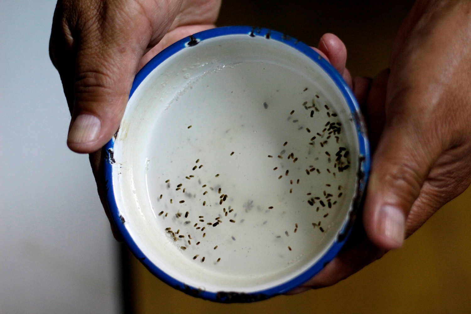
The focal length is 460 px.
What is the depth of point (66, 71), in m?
0.235
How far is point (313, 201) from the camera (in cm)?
20.3
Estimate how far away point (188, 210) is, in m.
0.211
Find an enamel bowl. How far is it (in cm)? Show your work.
Location: (237, 164)
Opposite edges: (203, 297), (271, 32)
Size in the image = sqrt((271 - 203)**2 + (297 - 32)**2) = 274 px
Actual size ~ 12.3 cm
Distance from the camera = focal length * actual size / size in the image = 460 * 12.3 / 274 = 20.6 cm
